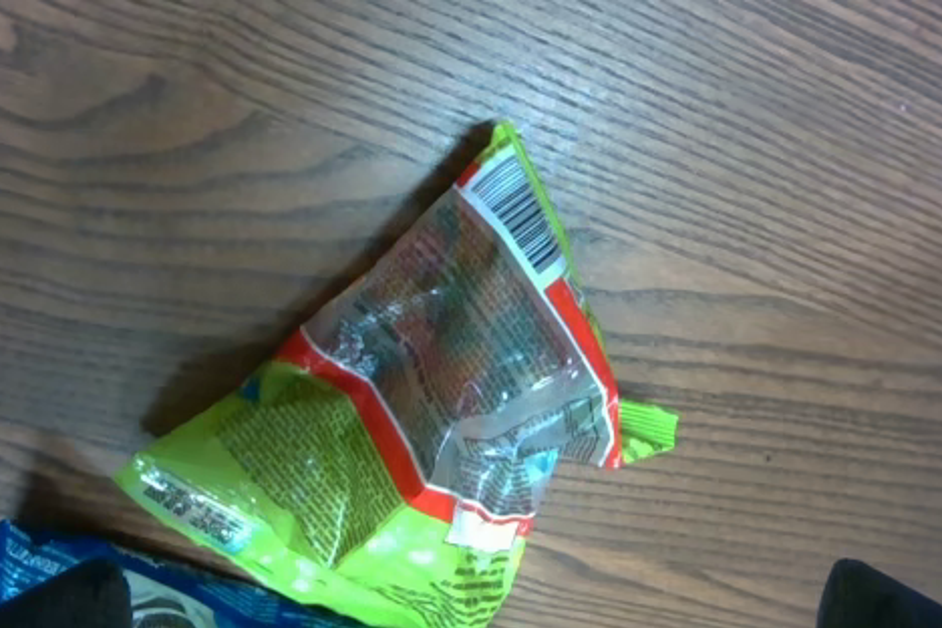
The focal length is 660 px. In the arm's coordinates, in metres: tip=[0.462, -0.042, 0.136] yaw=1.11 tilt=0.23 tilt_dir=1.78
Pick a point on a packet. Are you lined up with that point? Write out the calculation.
Packet: at (355, 476)
Going straight down, the gripper lands at: (395, 365)
Error right in the image ≈ -0.014 m
Error up in the image ≈ -0.035 m
Image right, in the arm's axes = (cos(yaw), sin(yaw)) = (cos(1.11), sin(1.11)) = (0.445, 0.896)
Image up, in the arm's axes = (-sin(yaw), cos(yaw)) = (-0.896, 0.445)
Move = error right * image right + error up * image up = -0.014 * (0.445, 0.896) + (-0.035) * (-0.896, 0.445) = (0.025, -0.028) m
New position = tip + move = (0.462, -0.042) + (0.025, -0.028) = (0.487, -0.070) m
Length of the move = sqrt(0.025^2 + (-0.028)^2) = 0.038 m
Lined up (within 0.02 m)? 0.038 >= 0.02, so no
